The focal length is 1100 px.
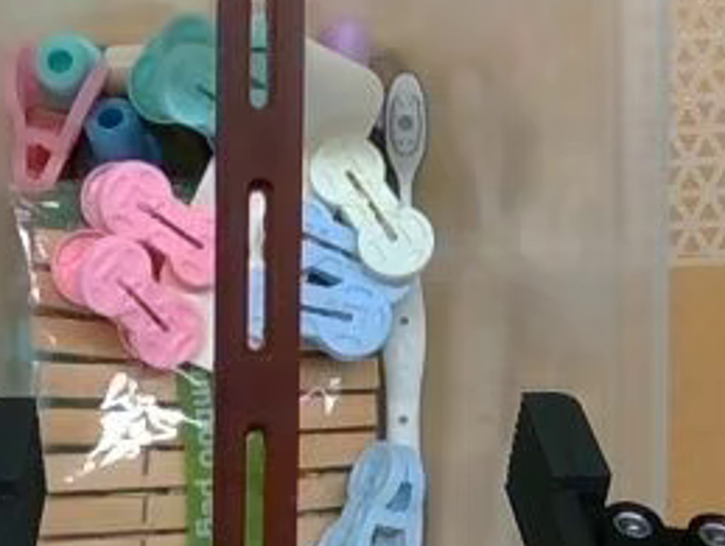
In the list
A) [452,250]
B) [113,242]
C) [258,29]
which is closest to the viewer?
[258,29]

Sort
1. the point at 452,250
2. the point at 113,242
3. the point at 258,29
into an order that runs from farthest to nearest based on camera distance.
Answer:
the point at 452,250 → the point at 113,242 → the point at 258,29

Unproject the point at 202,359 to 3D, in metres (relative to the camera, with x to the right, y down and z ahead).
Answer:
(-0.052, 0.028, 0.356)

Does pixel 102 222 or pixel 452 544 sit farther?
pixel 452 544

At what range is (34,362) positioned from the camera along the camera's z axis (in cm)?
35.5

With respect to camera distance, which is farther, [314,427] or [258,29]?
[314,427]

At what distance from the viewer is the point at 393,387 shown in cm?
39.5

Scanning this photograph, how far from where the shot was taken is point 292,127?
22.9 centimetres

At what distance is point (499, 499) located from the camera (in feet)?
1.39

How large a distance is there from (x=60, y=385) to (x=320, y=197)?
4.16 inches

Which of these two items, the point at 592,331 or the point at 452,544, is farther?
the point at 452,544

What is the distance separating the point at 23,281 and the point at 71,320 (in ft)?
0.10

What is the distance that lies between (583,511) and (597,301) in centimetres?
11.7

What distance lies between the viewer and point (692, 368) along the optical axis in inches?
16.96

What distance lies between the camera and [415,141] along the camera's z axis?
39.2 centimetres

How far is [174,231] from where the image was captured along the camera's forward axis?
0.35 metres

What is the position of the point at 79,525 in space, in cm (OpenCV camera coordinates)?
(-9.4, 8.4, 35.3)

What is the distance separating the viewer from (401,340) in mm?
394

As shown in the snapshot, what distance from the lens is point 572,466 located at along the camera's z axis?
168mm

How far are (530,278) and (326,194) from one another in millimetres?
98

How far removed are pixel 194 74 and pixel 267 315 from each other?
5.55 inches

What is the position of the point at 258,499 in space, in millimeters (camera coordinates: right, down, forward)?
(-22, 47, 228)

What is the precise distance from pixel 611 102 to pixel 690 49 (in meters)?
0.18
